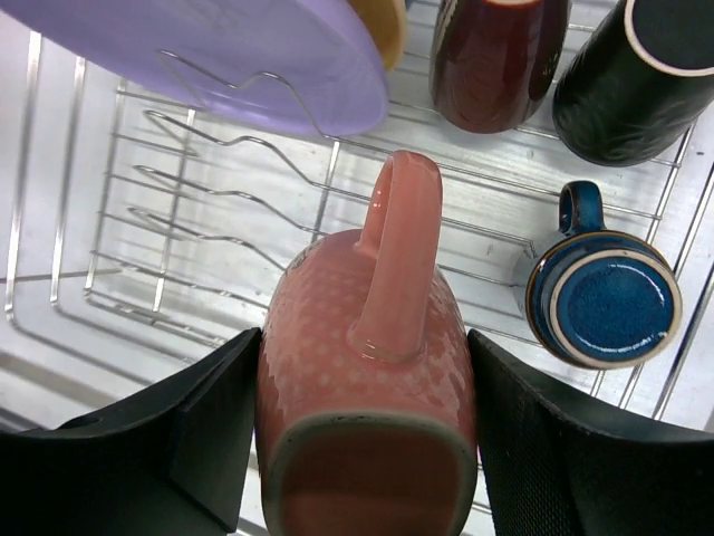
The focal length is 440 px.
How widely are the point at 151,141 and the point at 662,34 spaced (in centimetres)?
32.5

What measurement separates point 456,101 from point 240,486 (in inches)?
7.86

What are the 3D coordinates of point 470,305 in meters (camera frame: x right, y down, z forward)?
(0.070, 0.020, 0.294)

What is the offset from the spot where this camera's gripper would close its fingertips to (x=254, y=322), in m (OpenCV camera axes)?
(-0.083, 0.018, 0.183)

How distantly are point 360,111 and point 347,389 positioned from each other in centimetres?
16.8

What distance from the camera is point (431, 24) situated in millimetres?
279

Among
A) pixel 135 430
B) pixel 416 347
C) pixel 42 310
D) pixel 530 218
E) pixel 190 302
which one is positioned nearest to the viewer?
pixel 135 430

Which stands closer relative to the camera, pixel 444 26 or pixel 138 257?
pixel 444 26

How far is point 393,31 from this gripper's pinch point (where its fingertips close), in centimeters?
12.5

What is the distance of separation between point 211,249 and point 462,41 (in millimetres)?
230

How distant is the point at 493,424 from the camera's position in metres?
0.115

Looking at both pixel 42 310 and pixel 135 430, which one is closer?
pixel 135 430

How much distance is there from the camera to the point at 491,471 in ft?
0.389

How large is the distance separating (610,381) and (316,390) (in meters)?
0.256

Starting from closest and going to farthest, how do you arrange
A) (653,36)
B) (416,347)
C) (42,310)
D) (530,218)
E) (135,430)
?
1. (135,430)
2. (416,347)
3. (653,36)
4. (530,218)
5. (42,310)

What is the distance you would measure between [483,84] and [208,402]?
18.5 cm

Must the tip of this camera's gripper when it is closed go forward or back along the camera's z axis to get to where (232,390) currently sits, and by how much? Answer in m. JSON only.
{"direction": "back", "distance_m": 0.034}

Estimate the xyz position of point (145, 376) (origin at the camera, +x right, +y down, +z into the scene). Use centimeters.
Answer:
(-18.3, 8.5, 36.2)

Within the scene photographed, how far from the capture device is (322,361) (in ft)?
0.311

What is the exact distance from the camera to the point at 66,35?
0.768ft

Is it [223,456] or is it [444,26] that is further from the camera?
[444,26]

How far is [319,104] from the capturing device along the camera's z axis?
0.772ft

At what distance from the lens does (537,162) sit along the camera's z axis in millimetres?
274

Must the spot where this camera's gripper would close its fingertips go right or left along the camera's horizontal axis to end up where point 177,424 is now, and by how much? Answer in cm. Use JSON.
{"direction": "left", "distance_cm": 3.5}

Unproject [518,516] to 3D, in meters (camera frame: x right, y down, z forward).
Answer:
(0.034, 0.054, 0.097)

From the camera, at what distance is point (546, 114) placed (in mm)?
269

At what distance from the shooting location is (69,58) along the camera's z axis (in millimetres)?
343
